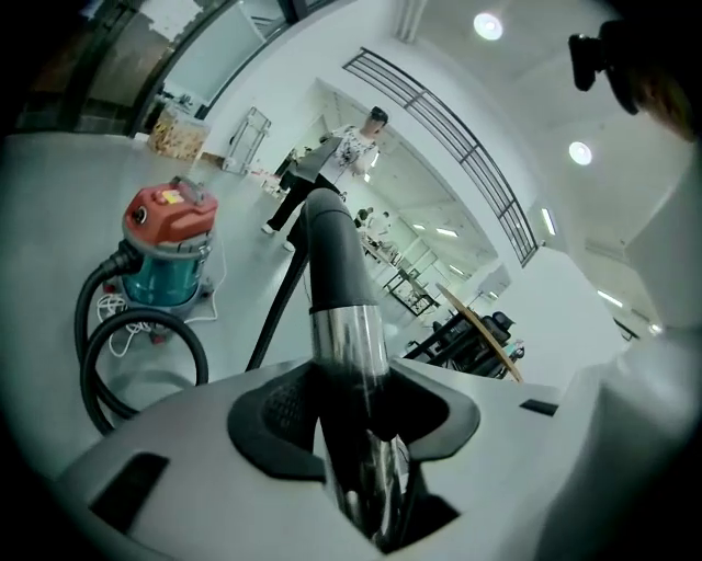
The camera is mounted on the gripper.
[request] Which of pixel column 487, row 210 and pixel column 328, row 128 is at the greater distance from the camera?
[reply] Pixel column 328, row 128
[request] which is deeper pixel column 329, row 129 or pixel column 456, row 165
[reply] Pixel column 329, row 129
[request] What depth does the camera see pixel column 443, row 176 at?
[reply] 2.6 m
[request] Give the depth of pixel column 265, row 216 relative to the camera.
[reply] 1.9 m
[request] Work out how far pixel column 223, row 356 is from the camera's viewpoint.
[reply] 0.5 m
[request] Estimate the true distance between pixel column 328, row 128 and pixel column 223, row 356.
[reply] 6.0 m
[request] Between pixel column 329, row 129 and pixel column 487, row 210, what's the distance?
[reply] 4.9 m
